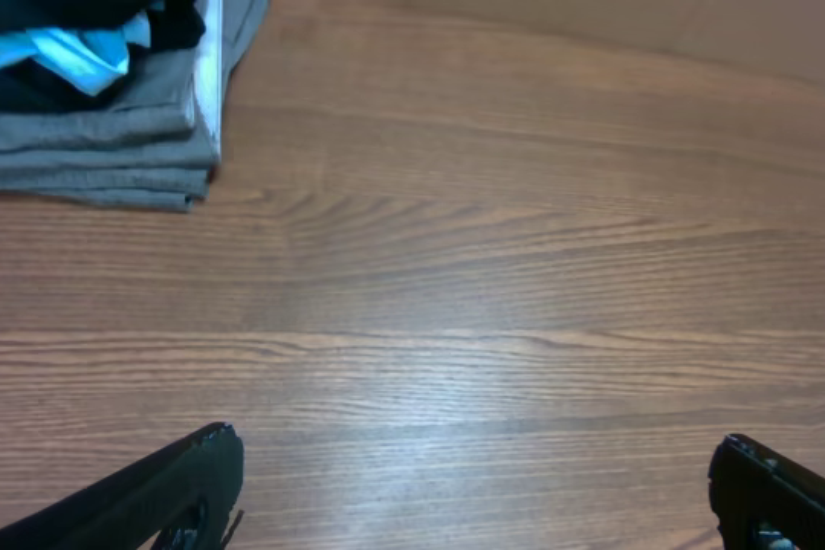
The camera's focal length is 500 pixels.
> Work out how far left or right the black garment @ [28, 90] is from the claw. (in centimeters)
Left by 28.6 cm
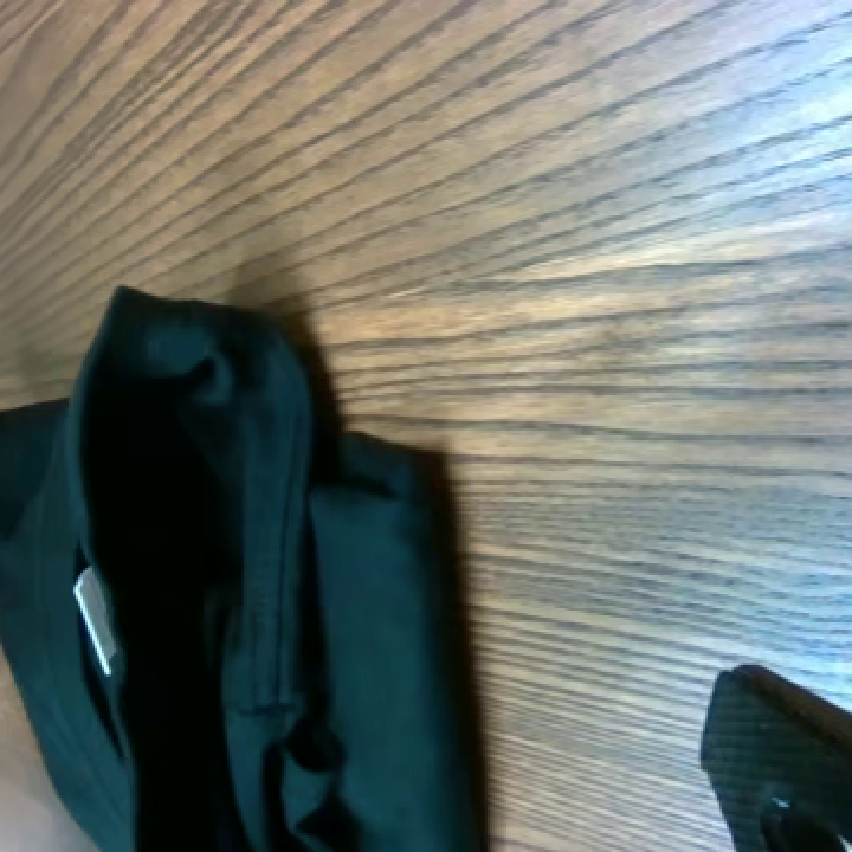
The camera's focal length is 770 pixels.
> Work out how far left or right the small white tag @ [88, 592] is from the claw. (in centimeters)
Left by 7.1 cm
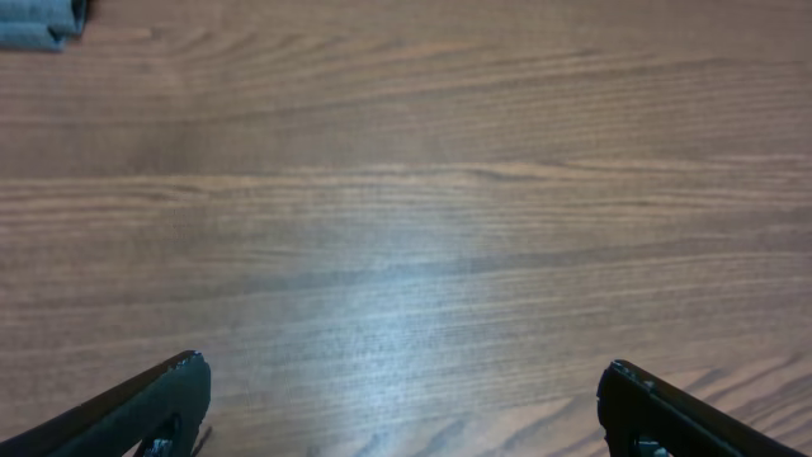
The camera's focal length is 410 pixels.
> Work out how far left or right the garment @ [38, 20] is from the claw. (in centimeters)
Left by 22.8 cm
